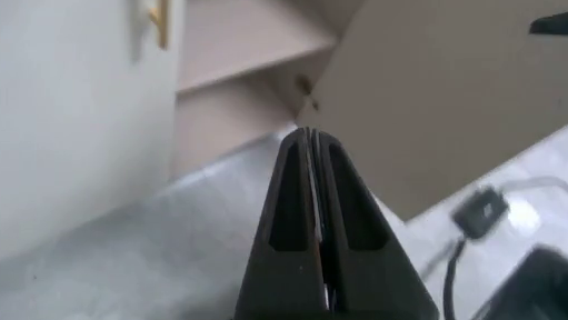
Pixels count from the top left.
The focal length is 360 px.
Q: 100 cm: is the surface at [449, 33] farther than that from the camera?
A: no
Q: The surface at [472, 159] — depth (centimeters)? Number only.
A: 64.6
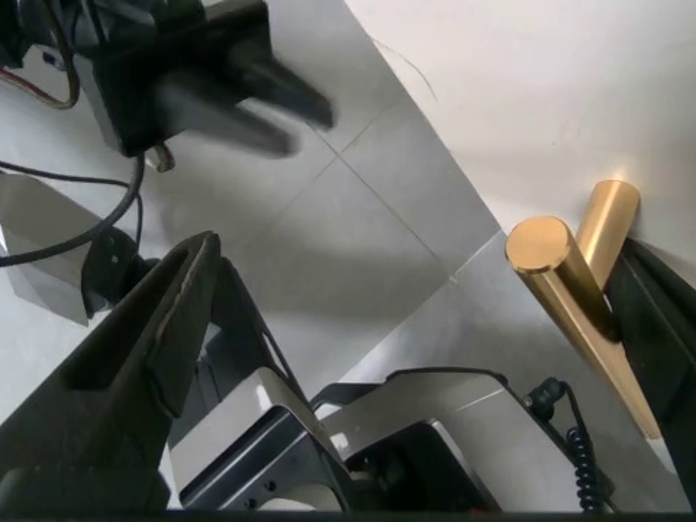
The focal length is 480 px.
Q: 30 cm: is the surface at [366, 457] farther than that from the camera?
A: yes
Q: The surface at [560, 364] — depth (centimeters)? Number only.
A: 74.9
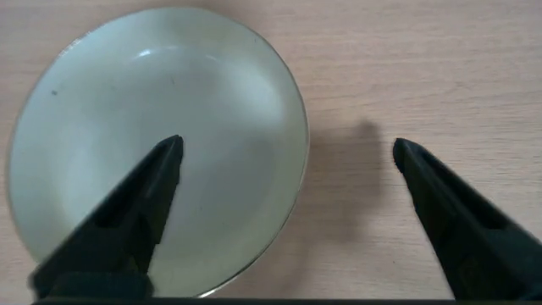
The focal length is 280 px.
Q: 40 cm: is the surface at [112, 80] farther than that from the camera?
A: no
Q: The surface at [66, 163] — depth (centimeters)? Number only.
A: 15.8
